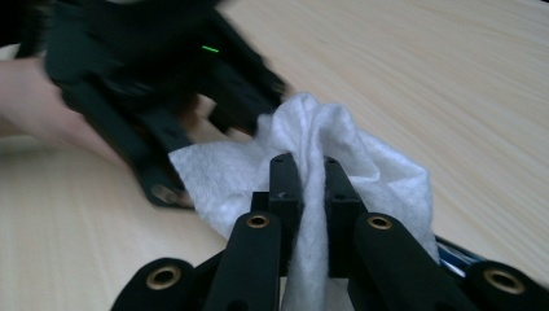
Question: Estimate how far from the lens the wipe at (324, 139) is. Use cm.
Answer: about 10.3cm

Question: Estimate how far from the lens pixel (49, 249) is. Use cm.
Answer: about 17.8cm

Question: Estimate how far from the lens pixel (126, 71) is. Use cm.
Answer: about 11.4cm

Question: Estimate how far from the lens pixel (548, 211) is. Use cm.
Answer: about 17.7cm

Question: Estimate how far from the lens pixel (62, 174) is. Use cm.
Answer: about 21.3cm

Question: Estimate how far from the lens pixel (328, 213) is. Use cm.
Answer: about 7.7cm

